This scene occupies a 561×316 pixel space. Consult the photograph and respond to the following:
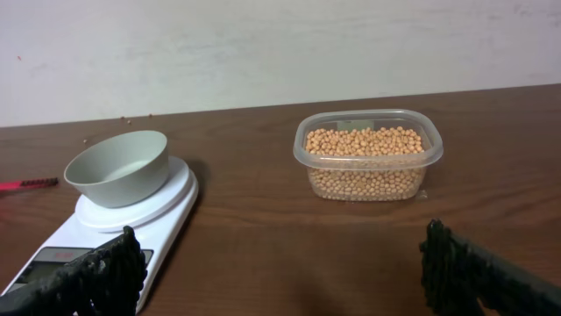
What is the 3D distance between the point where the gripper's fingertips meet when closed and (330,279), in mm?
191

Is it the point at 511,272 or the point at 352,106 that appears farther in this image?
the point at 352,106

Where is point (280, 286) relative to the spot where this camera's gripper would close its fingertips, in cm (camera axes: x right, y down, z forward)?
(0.3, 8.6, 16.9)

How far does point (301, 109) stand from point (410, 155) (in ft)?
1.08

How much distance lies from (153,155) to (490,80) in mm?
620

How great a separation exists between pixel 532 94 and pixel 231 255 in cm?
56.5

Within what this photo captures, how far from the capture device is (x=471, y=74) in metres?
0.54

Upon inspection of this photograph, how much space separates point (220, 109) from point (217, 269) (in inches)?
16.59

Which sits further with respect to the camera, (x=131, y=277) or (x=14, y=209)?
(x=14, y=209)

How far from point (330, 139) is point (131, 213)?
25.3 centimetres

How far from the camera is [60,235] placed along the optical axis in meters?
0.34

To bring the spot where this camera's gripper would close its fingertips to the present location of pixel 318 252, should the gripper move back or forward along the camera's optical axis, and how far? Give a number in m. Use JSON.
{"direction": "forward", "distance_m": 0.194}

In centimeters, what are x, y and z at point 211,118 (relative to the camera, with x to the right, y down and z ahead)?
(-14.1, -8.1, 61.0)

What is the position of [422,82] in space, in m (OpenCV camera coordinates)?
(0.287, -0.148, 0.562)

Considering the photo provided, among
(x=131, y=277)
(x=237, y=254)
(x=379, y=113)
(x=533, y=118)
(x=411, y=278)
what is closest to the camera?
(x=131, y=277)

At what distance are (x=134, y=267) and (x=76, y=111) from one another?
759mm

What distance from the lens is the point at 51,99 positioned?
679mm

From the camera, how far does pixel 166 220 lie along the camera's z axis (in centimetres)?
32.6

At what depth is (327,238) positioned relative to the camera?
302 mm

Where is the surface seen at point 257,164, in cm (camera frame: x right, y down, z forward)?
(-3.2, 1.2, 44.1)

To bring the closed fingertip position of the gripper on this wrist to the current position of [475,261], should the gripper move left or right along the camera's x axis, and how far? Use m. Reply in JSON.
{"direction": "right", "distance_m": 0.048}

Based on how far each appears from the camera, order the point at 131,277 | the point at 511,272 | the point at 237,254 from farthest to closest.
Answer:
1. the point at 237,254
2. the point at 131,277
3. the point at 511,272

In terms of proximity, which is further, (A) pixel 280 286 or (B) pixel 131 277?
(A) pixel 280 286

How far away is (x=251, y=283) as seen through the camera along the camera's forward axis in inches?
10.71

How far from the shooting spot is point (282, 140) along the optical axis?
49.2 centimetres

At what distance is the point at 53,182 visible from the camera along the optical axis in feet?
1.60

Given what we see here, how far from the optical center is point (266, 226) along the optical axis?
0.33 metres
